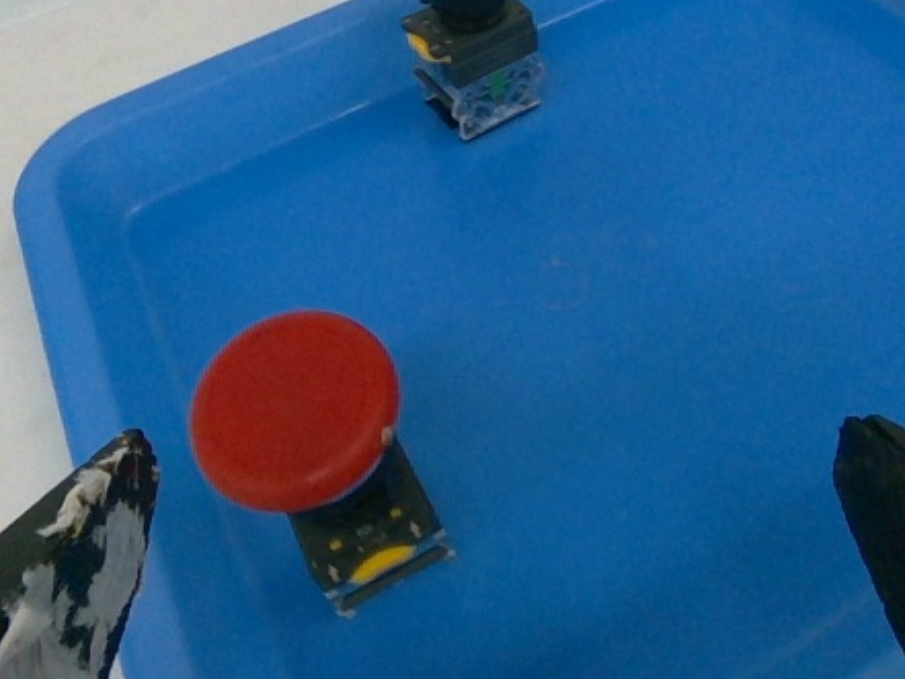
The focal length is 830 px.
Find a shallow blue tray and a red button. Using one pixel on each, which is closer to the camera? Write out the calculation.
Shallow blue tray: at (772, 218), depth ≈ 25.1 cm
Red button: at (294, 407), depth ≈ 14.5 cm
Comparison: 14.5 < 25.1
Closer: red button
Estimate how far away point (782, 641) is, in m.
0.18
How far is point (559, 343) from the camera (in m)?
0.23
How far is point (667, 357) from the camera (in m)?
0.23
